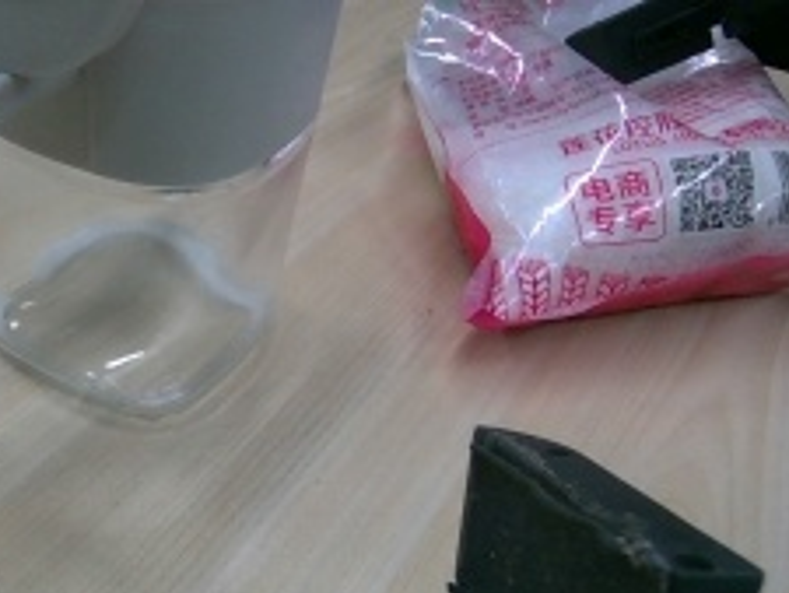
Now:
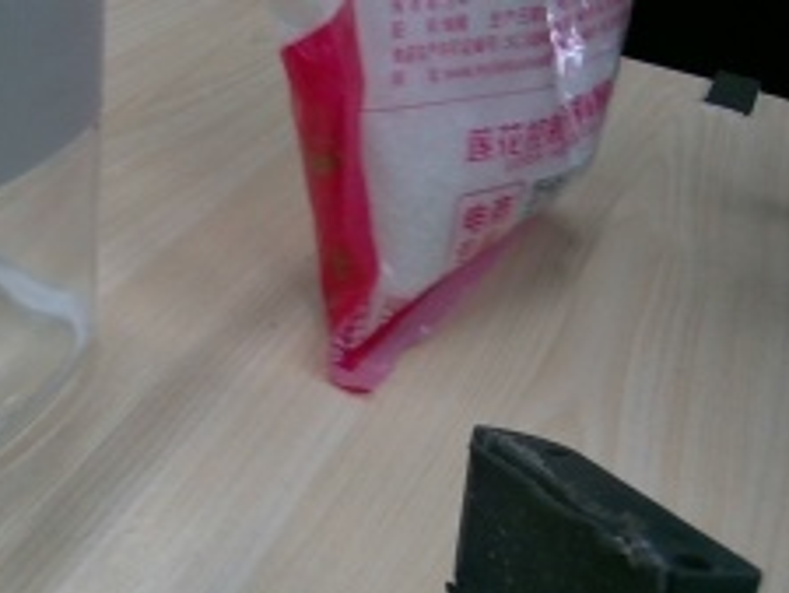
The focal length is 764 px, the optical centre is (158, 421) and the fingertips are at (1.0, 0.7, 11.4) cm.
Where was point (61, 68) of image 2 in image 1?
[305, 73]
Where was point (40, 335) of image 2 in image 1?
[220, 310]
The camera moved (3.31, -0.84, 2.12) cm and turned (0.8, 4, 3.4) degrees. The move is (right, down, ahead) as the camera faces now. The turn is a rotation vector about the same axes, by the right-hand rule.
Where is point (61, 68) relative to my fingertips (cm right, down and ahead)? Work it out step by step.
Match in image 1: (305, 73)
Lens distortion: small
With the camera's turn undone = (305, 73) rotated by (-0.8, -4, -3.4) degrees = (229, 83)
Parallax in x = 229 - 61 = 168 px
Pixels from centre = 229 - 158 = 71 px
Depth = (focal length * move right - pixels from centre * move ahead) / parallax = (764 * 3.31 - 71 * 2.12) / 168 = (2528.84 - 150.52) / 168 = 2378.32 / 168 = 14.2 cm
Right of the camera = (x - centre x) * depth / focal length = (61 - 158) * 14.2 / 764 = -1.8 cm
Down from the camera = (y - centre y) * depth / focal length = (68 - 421) * 14.2 / 764 = -6.6 cm
From the fingertips = (right, down, depth) - fingertips = (-1.8, -6.6, 14.2) - (1.0, 0.7, 11.4) = (-2.8, -7.3, 2.8) cm
Is that point where the fingertips would close? no
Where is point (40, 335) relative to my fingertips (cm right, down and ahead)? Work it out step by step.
Match in image 1: (220, 310)
Lens distortion: small
With the camera's turn undone = (220, 310) rotated by (-0.8, -4, -3.4) degrees = (160, 319)
Parallax in x = 160 - 40 = 120 px
Pixels from centre = 160 - 158 = 2 px
Depth = (focal length * move right - pixels from centre * move ahead) / parallax = (764 * 3.31 - 2 * 2.12) / 120 = (2528.84 - 4.24) / 120 = 2524.6 / 120 = 21.0 cm
Right of the camera = (x - centre x) * depth / focal length = (40 - 158) * 21.0 / 764 = -3.2 cm
Down from the camera = (y - centre y) * depth / focal length = (335 - 421) * 21.0 / 764 = -2.4 cm
From the fingertips = (right, down, depth) - fingertips = (-3.2, -2.4, 21.0) - (1.0, 0.7, 11.4) = (-4.2, -3.1, 9.6) cm
Is that point where the fingertips would close? no
